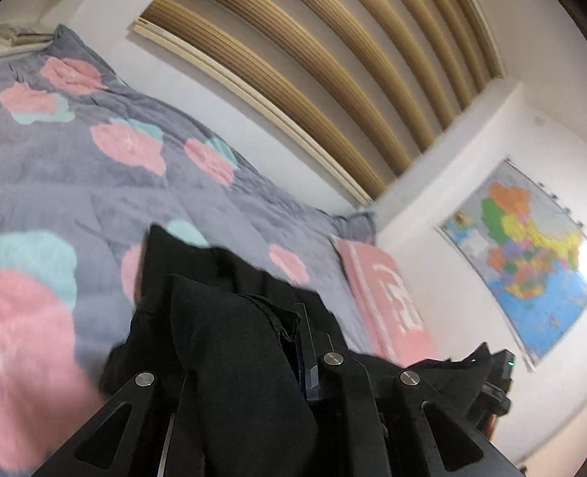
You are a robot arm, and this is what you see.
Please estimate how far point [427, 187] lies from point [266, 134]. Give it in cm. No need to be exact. 84
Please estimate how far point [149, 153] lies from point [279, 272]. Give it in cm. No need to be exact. 47
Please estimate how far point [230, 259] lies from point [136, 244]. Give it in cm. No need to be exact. 17
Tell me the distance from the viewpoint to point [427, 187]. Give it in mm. 1126
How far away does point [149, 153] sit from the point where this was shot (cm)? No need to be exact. 53
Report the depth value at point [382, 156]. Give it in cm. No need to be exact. 115
